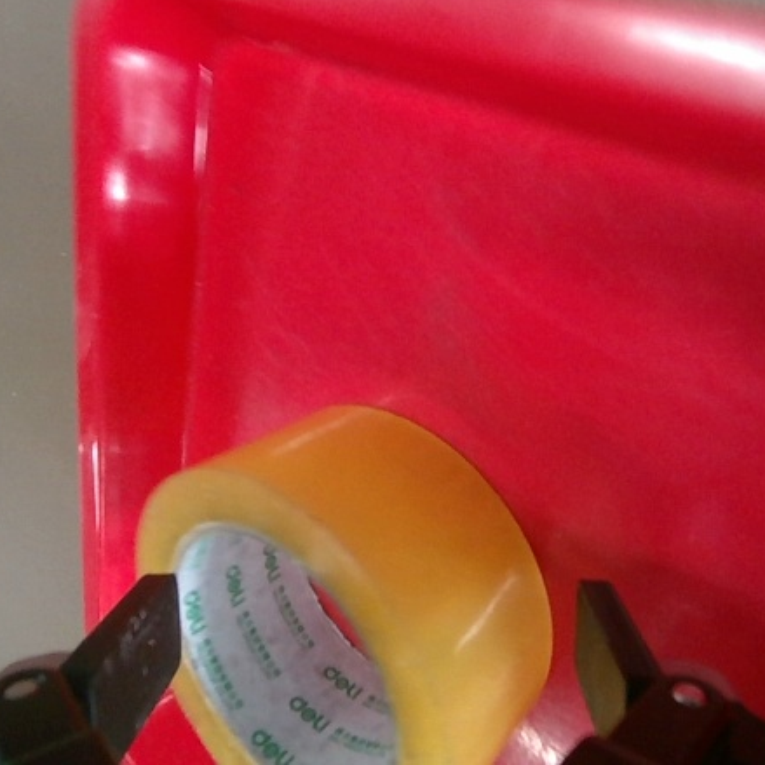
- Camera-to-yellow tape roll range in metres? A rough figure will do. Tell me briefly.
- Roughly 0.14 meters from the viewpoint.
